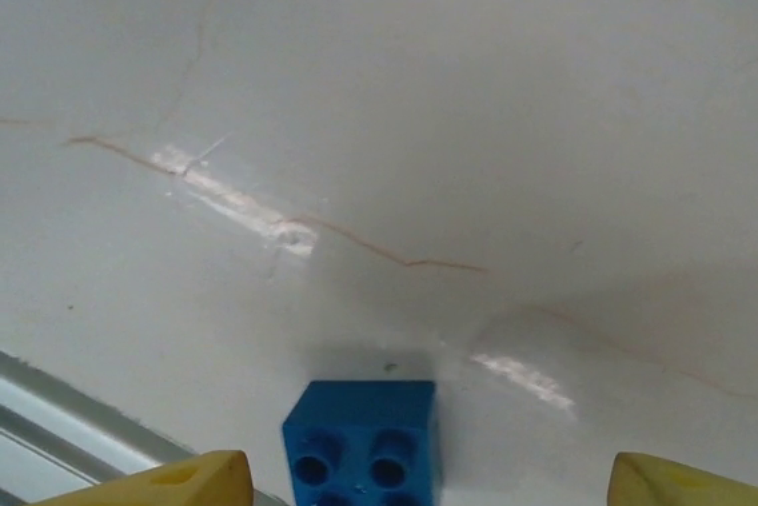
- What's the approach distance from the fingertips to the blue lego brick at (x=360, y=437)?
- 0.6 inches.
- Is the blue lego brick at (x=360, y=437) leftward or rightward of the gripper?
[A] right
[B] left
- B
